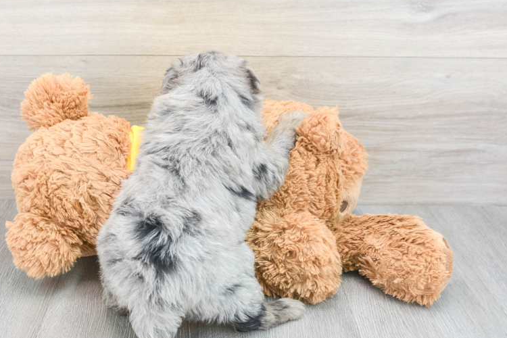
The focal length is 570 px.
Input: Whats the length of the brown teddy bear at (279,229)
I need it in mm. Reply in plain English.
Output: The longest side of the brown teddy bear at (279,229) is approximately 435 millimetres.
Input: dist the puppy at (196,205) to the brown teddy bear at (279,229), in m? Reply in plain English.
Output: Going straight from the puppy at (196,205) to the brown teddy bear at (279,229) covers 0.105 metres.
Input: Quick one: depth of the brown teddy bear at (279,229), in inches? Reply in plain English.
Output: From where the picture was taken, the brown teddy bear at (279,229) is about 21.7 inches away.
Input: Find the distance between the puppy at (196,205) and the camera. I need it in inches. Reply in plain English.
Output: Measured from the camera, the puppy at (196,205) is 19.3 inches away.
